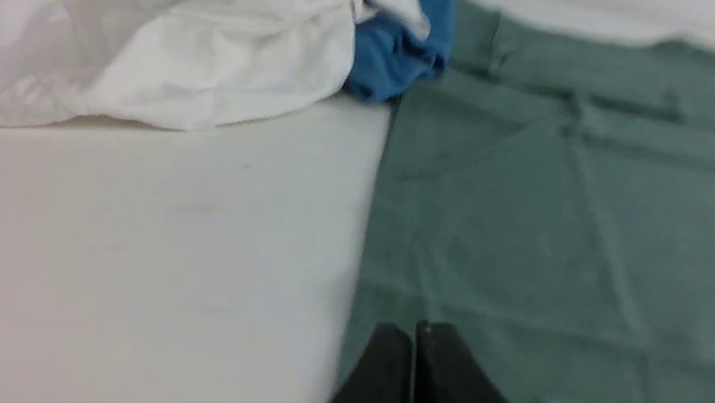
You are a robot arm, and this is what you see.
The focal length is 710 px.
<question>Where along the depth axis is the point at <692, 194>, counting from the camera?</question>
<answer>Roughly 49 cm from the viewpoint.</answer>
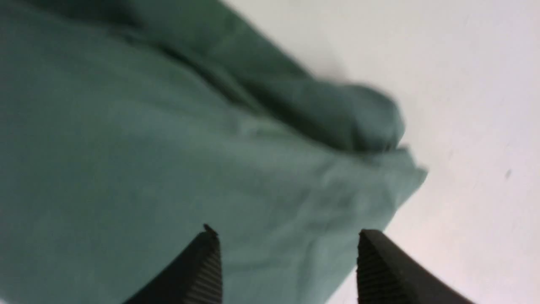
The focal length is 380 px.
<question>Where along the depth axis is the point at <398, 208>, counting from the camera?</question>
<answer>Roughly 28 cm from the viewpoint.</answer>
